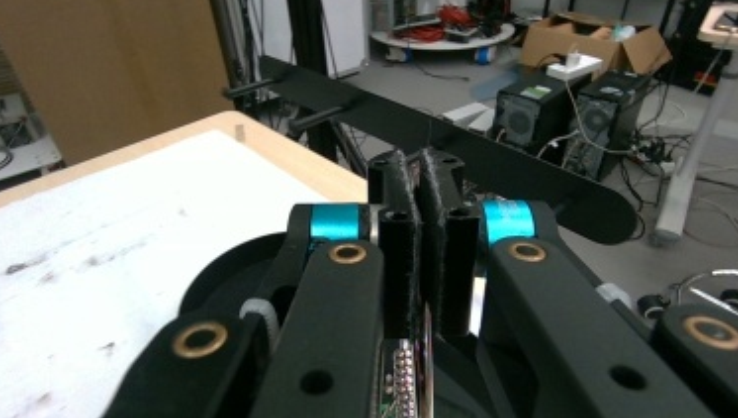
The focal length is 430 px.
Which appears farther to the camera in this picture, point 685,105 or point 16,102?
point 685,105

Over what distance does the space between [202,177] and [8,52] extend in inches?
56.07

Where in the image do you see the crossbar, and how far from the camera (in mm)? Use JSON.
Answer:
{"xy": [523, 177], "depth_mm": 185}

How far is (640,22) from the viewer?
2717 millimetres

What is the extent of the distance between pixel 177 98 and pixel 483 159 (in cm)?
189.9

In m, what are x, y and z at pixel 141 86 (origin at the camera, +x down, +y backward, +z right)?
(-0.490, -1.727, -0.907)

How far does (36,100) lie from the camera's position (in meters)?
1.556

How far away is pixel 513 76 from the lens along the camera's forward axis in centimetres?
253.6

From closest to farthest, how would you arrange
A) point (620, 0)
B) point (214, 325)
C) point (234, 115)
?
1. point (214, 325)
2. point (234, 115)
3. point (620, 0)

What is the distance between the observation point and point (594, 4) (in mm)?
2900

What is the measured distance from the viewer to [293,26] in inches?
52.79

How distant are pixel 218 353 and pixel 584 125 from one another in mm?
1667

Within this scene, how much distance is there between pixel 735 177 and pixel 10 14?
2607mm

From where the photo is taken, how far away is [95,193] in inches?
20.91

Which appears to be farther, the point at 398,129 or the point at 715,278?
the point at 715,278

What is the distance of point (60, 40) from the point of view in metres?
1.508

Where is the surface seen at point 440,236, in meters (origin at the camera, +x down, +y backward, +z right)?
(0.006, -0.087, 0.014)

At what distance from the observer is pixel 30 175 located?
65.94 inches
